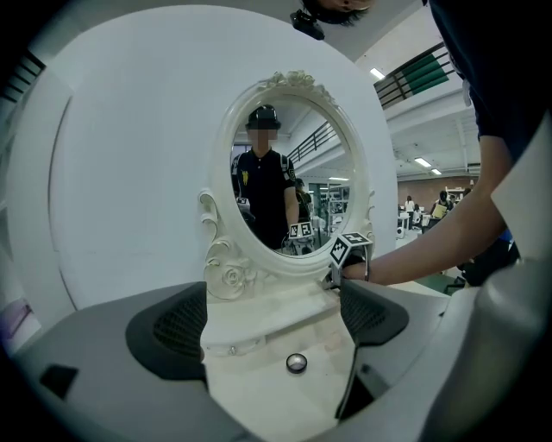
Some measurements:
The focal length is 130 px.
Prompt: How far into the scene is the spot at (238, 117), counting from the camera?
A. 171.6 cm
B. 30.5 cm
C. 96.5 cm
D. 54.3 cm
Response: B

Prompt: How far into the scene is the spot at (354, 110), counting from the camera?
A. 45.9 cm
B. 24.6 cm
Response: A

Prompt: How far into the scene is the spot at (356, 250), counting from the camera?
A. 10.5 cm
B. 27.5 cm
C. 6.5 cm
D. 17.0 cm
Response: B

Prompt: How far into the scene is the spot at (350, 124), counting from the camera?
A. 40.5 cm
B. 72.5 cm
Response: A

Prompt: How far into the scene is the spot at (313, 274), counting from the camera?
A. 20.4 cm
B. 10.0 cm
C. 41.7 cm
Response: C

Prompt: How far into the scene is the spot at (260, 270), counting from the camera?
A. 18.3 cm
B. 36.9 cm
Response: B

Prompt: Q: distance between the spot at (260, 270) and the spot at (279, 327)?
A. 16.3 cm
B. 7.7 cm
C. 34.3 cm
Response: A

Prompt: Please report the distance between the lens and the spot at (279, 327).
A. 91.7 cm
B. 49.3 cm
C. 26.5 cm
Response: C

